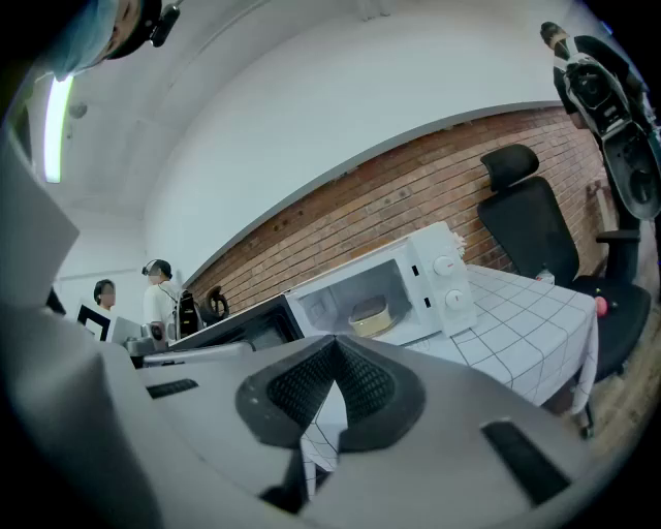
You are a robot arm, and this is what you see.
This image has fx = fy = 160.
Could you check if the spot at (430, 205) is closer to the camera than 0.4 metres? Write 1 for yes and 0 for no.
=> 0
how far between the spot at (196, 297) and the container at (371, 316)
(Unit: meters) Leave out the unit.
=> 1.831
